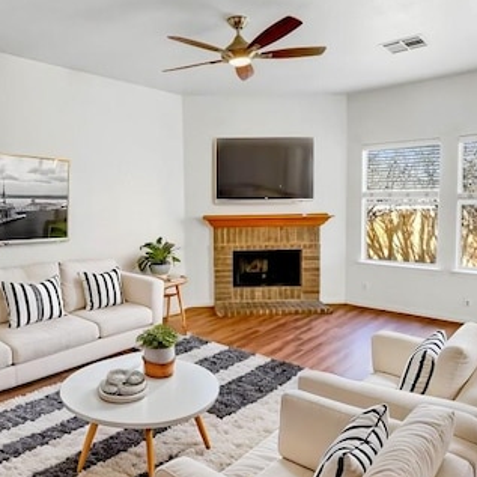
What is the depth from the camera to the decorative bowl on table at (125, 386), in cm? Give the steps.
Edge pixels: (98, 386), (147, 386)
Real size parallel to the image plane ≈ 26.4 cm
Size in the image = 147 − 98 = 49 px
Focal length ≈ 460 px
Distance from the camera = focal length × real size / size in the image = 460 × 26.4 / 49 = 247.8 cm
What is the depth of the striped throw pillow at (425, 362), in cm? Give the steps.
Edge pixels: (435, 330), (411, 392)
Real size parallel to the image plane ≈ 29.6 cm
Size in the image = √((435 − 411)² + (392 − 330)²) = 66 px
Distance from the camera = focal length × real size / size in the image = 460 × 29.6 / 66 = 206.3 cm
